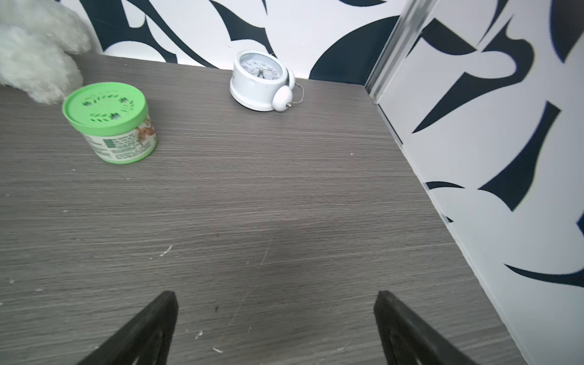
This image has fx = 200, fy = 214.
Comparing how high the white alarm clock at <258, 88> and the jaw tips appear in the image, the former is higher.
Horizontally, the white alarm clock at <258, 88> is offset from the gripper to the left.
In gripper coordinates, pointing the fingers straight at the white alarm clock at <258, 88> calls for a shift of 0.039 metres to the left and 0.071 metres up.
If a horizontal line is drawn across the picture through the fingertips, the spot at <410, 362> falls below it.
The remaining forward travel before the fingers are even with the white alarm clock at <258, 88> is 0.272 metres.
